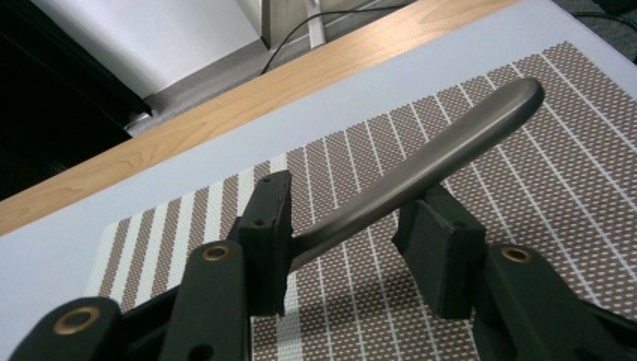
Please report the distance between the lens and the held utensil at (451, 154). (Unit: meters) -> It's 0.075 m away.
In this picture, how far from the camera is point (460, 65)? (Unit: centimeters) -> 17.5 cm, roughly.
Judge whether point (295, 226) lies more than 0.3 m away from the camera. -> Nope
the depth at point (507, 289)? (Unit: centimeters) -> Depth: 5.9 cm.
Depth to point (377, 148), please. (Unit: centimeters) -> Depth: 16.8 cm.
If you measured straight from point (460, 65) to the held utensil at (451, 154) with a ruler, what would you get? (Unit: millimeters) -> About 123 mm apart.
